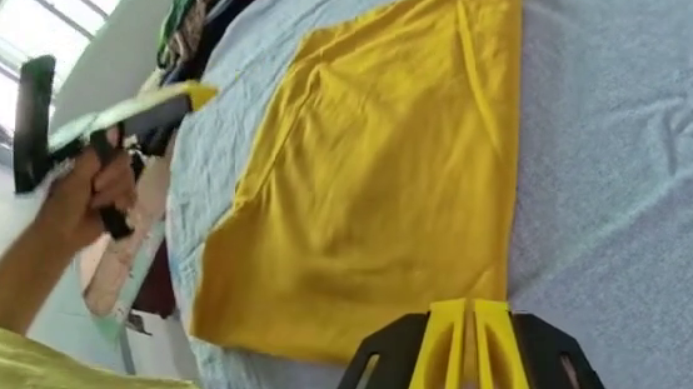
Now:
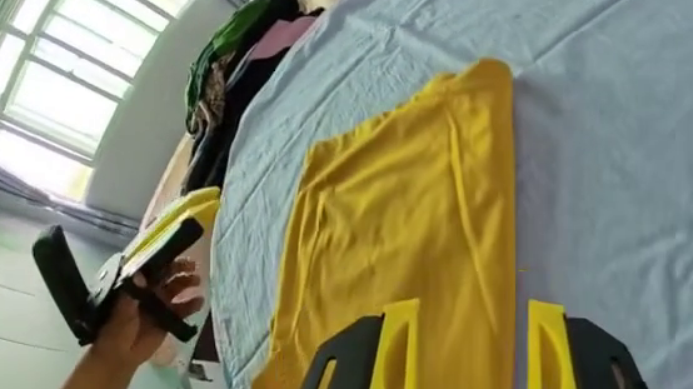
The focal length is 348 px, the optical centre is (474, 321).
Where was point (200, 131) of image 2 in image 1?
[171, 65]
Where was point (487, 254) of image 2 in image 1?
[492, 94]
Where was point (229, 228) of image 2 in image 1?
[199, 121]
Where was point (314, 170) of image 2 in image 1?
[309, 50]
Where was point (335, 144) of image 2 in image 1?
[335, 29]
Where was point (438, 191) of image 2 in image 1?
[443, 53]
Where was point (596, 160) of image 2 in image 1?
[596, 43]
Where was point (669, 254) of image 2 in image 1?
[666, 111]
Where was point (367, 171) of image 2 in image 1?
[367, 46]
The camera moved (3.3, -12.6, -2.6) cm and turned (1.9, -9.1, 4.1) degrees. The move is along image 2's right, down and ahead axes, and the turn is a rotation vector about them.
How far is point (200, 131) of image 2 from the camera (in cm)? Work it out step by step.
Same point in image 1: (171, 65)
Lens distortion: too large to triangulate
Depth by eye ≈ 125.9 cm
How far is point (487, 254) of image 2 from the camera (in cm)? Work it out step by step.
Same point in image 1: (492, 94)
Lens distortion: too large to triangulate
Depth by eye ≈ 28.3 cm
